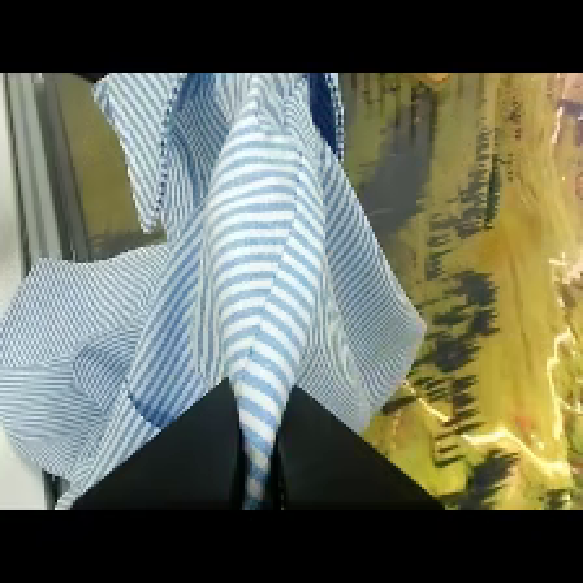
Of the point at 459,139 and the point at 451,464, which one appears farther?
the point at 459,139

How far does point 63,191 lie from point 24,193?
54 millimetres

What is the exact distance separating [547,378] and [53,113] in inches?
31.00

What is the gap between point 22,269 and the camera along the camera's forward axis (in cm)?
68.8

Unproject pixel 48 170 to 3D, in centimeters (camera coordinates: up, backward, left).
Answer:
(21.3, -83.2, 28.5)

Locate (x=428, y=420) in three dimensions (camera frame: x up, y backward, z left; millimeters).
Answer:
(-99, -606, -178)

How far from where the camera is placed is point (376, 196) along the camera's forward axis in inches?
32.91

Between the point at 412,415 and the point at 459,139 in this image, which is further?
the point at 459,139

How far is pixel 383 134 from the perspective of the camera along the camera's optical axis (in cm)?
90.0

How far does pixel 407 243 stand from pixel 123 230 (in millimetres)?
359

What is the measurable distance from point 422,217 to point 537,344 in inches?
9.22

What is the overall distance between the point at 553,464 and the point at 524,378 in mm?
92

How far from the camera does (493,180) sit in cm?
78.8

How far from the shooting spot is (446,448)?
1.914 ft

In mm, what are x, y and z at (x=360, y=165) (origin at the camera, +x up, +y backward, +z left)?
(232, -872, -157)

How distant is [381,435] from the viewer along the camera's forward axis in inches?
24.03

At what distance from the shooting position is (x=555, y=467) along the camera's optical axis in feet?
1.826

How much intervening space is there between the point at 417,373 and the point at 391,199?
0.954 ft

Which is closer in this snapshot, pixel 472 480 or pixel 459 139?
pixel 472 480

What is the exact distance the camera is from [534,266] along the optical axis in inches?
27.29

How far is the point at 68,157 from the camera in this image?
2.774 feet
